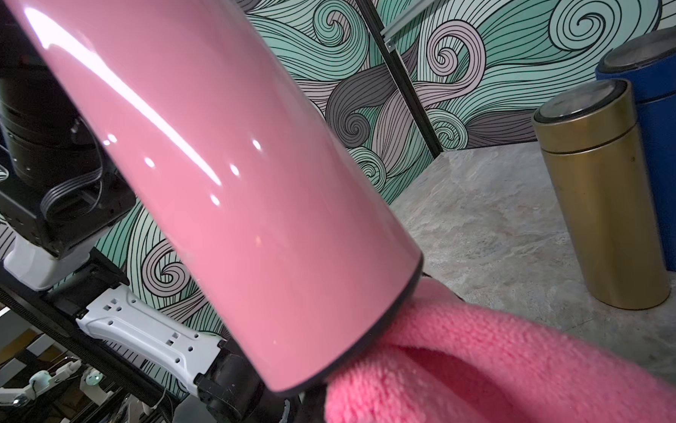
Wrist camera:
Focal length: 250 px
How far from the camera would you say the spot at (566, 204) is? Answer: 25.2 cm
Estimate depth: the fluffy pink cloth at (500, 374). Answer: 6.2 cm
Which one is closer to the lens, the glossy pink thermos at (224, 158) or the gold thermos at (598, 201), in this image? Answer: The glossy pink thermos
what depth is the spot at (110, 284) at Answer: 37.9 cm
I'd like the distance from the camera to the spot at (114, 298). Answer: 36.8 cm
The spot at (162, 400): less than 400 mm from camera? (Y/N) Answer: N
